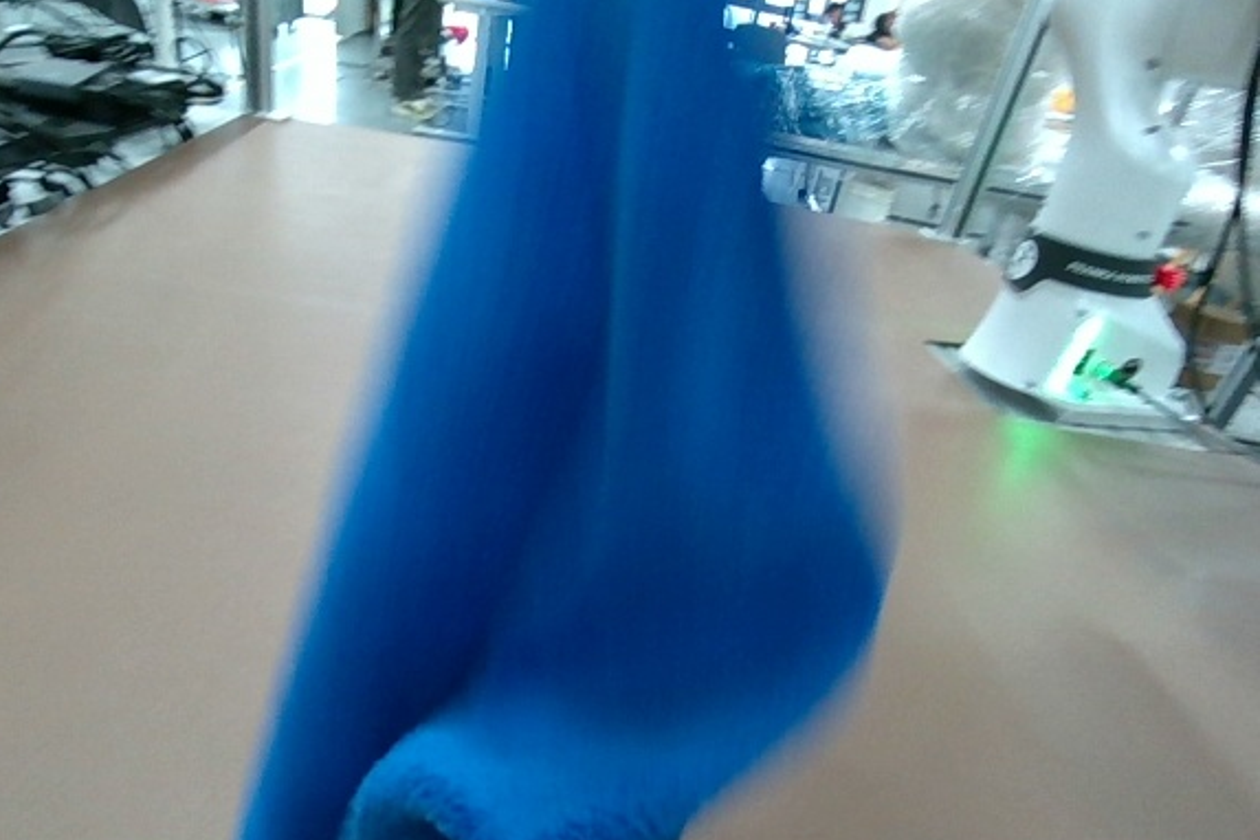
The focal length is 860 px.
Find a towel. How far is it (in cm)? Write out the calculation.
Location: (601, 535)
Edges: (373, 422), (883, 587)
Span in pixels = √((883 - 373)² + (587 - 422)²) = 536 px
Actual span ≈ 8.0 cm
Depth = focal length · actual span / span in pixels = 860 · 8.0 / 536 = 12.8 cm
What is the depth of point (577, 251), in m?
0.12
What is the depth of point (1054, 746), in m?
0.43
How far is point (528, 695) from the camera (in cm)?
13.5
